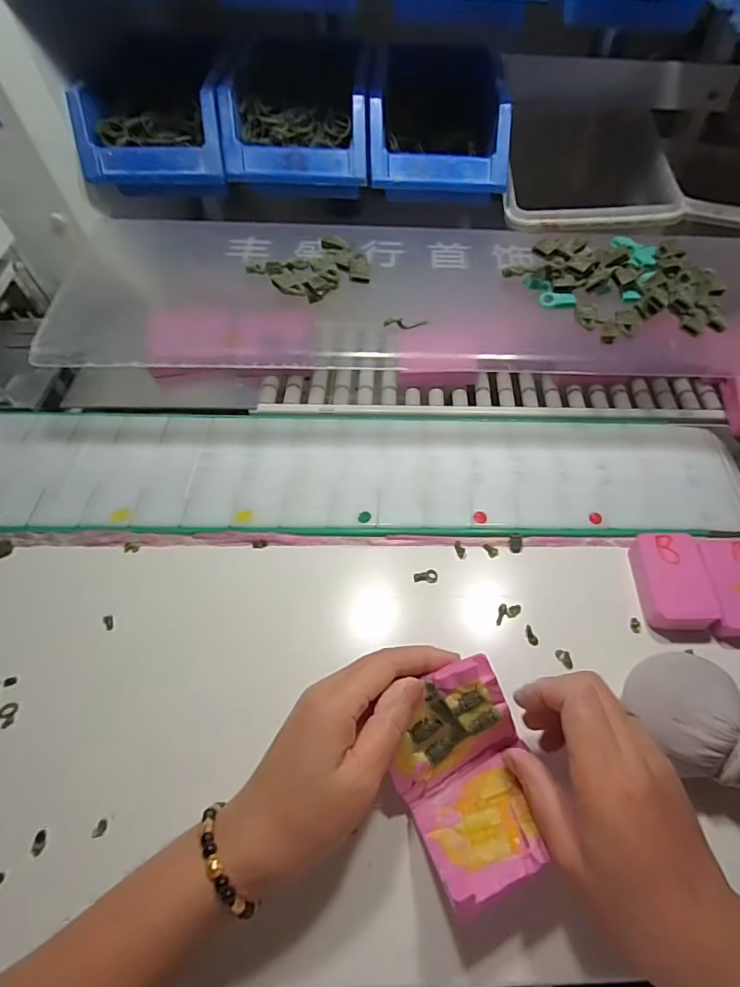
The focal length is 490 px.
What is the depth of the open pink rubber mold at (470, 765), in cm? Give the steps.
Edges: (424, 679), (510, 888)
True span ≈ 12.6 cm
Apparent span = sqrt((510 - 424)^2 + (888 - 679)^2) = 226 px
Distance from the camera = focal length * true span / apparent span = 490 * 12.6 / 226 = 27.3 cm
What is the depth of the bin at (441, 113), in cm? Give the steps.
Edges: (442, 45), (442, 199)
True span ≈ 14.8 cm
Apparent span = 199 - 45 = 154 px
Distance from the camera = focal length * true span / apparent span = 490 * 14.8 / 154 = 47.1 cm
